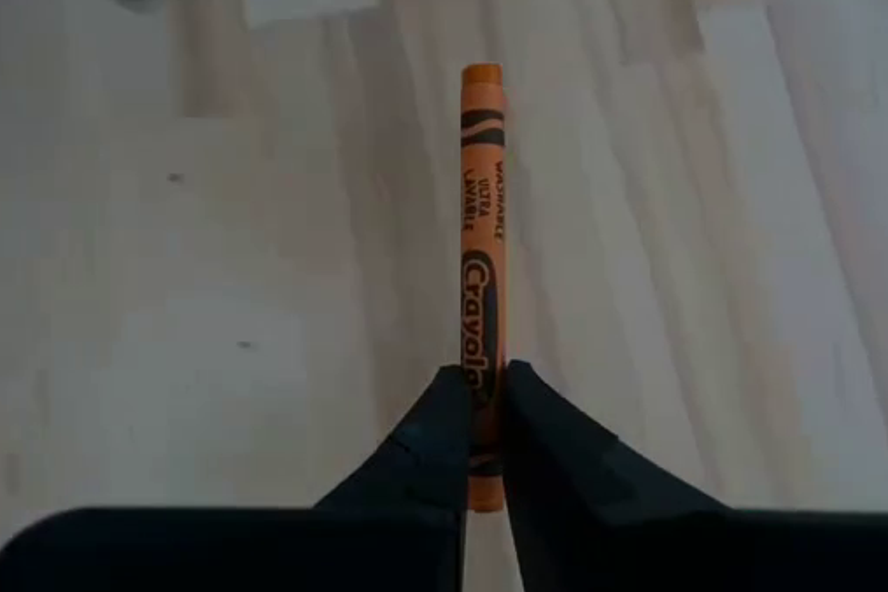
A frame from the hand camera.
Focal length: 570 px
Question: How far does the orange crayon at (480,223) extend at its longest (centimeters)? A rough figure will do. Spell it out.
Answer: Eight centimetres.

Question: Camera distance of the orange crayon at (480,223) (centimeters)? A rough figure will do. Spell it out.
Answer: Ten centimetres.

